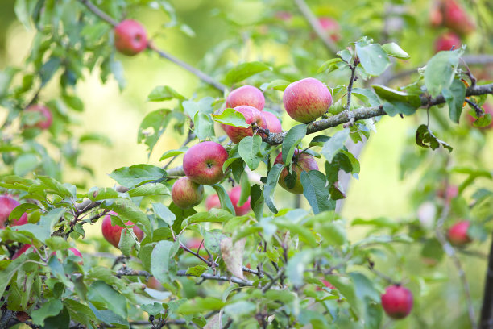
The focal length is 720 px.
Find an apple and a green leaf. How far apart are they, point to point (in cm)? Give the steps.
Apple: at (307, 99), depth ≈ 99.0 cm
Green leaf: at (137, 175), depth ≈ 105.6 cm
Offset in the image plane ≈ 26.5 cm
Depth offset = 105.6 − 99.0 = 6.6 cm
Total distance = √(offset in the image plane² + depth offset²) = √(26.5² + 6.6²) = 27.3 cm
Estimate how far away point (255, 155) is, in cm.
96.3
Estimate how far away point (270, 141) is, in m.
1.010
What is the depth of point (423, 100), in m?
0.924
